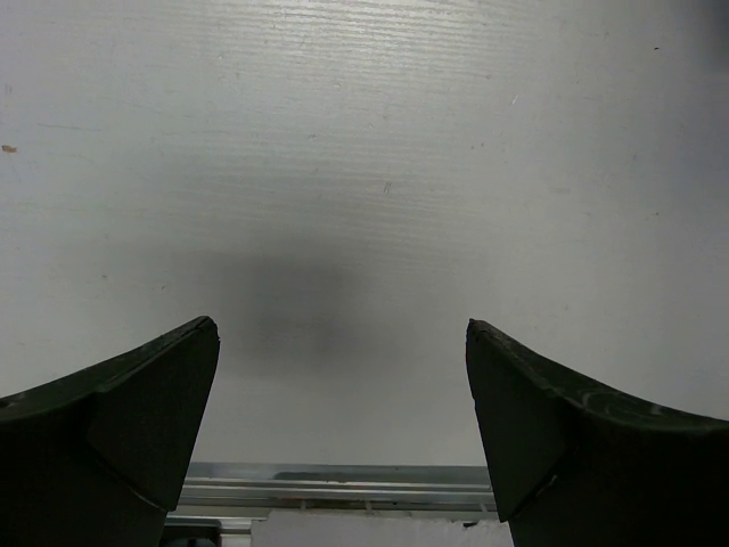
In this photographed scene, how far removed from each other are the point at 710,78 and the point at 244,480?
39.2 centimetres

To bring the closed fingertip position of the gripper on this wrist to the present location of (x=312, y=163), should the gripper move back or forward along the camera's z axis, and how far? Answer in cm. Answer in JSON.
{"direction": "forward", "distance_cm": 9.5}

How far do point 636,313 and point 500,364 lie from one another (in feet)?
0.78

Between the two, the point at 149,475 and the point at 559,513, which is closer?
the point at 559,513

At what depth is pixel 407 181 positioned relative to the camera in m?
0.25

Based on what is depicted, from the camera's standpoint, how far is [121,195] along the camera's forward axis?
243mm

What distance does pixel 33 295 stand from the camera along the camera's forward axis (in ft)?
0.85

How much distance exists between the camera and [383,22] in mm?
222

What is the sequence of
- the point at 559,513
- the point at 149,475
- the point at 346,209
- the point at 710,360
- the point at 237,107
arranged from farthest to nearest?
the point at 710,360 > the point at 346,209 > the point at 237,107 > the point at 149,475 > the point at 559,513

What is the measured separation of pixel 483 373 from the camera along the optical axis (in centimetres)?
12.8

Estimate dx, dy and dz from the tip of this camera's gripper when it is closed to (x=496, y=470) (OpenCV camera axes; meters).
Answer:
(0.042, 0.034, -0.033)

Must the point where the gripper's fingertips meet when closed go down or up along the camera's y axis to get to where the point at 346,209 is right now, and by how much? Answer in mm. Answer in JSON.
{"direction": "up", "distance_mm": 56}

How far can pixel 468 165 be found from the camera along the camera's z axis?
0.825ft

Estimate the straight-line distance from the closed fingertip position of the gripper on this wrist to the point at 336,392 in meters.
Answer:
0.16

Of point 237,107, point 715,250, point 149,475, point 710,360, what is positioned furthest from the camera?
point 710,360

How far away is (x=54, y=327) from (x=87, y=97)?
13.8 cm

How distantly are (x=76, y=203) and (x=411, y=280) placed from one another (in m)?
0.20

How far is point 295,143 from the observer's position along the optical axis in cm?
24.0

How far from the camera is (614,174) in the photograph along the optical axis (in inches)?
10.22

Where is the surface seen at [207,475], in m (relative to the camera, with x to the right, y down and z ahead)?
(-0.109, 0.145, 0.327)

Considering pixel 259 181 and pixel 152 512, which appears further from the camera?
pixel 259 181

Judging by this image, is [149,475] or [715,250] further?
[715,250]

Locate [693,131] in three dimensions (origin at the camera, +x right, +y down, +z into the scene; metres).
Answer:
(0.194, -0.084, 0.254)

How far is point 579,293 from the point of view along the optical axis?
287 mm

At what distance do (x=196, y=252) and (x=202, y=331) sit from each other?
0.14 metres

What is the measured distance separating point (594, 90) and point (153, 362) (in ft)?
0.84

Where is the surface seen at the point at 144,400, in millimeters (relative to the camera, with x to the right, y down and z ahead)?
(-47, 27, 99)
